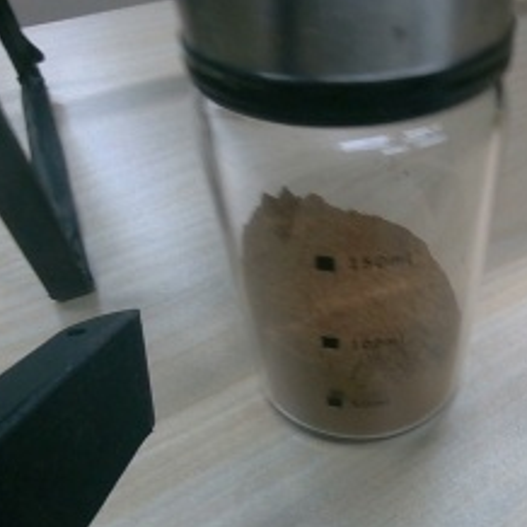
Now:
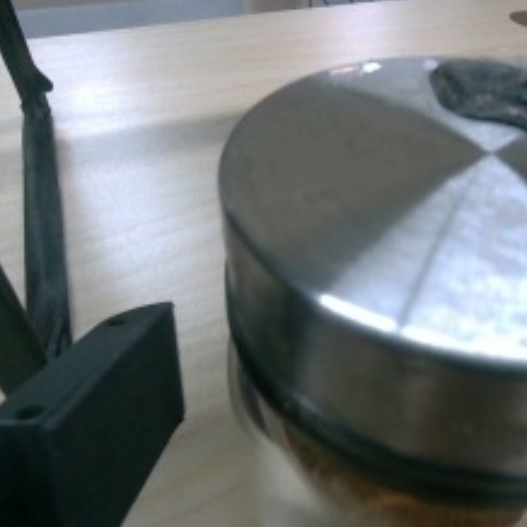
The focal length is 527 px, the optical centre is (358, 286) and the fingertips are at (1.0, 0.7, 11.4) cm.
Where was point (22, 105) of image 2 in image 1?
[18, 77]
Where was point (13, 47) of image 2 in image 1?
[6, 24]
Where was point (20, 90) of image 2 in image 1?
[15, 64]
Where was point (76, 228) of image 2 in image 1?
[76, 165]
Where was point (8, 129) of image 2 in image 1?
[7, 99]
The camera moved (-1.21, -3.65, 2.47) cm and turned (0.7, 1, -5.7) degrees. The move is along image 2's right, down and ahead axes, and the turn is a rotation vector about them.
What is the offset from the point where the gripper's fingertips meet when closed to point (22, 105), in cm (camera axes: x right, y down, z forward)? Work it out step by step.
Same point in image 1: (18, 77)
Lens distortion: small
With the camera's turn undone = (18, 77) rotated by (-0.7, -1, 5.7) degrees = (29, 49)
Disparity in y = 49 - 105 = -56 px
Pixels from centre = 49 - 286 = -237 px
Depth = (focal length · move down - pixels from centre · move ahead) / disparity = (527 · (-3.65) - (-237) · 2.47) / (-56) = (-1923.55 - (-585.39)) / (-56) = -1338.16 / (-56) = 23.9 cm
Right of the camera ≈ -15.4 cm
Down from the camera ≈ -8.3 cm
Offset = (right, down, depth) - fingertips = (-15.4, -8.3, 23.9) - (1.0, 0.7, 11.4) = (-16.4, -9.0, 12.5) cm
Would closing now pinch that exact spot? no
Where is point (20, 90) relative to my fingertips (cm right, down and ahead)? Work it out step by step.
Same point in image 1: (15, 64)
Lens distortion: small
With the camera's turn undone = (15, 64) rotated by (-0.7, -1, 5.7) degrees = (27, 36)
Disparity in y = 36 - 90 = -54 px
Pixels from centre = 36 - 286 = -250 px
Depth = (focal length · move down - pixels from centre · move ahead) / disparity = (527 · (-3.65) - (-250) · 2.47) / (-54) = (-1923.55 - (-617.5)) / (-54) = -1306.05 / (-54) = 24.2 cm
Right of the camera ≈ -15.7 cm
Down from the camera ≈ -9.1 cm
Offset = (right, down, depth) - fingertips = (-15.7, -9.1, 24.2) - (1.0, 0.7, 11.4) = (-16.7, -9.8, 12.8) cm
Would closing now pinch that exact spot? no
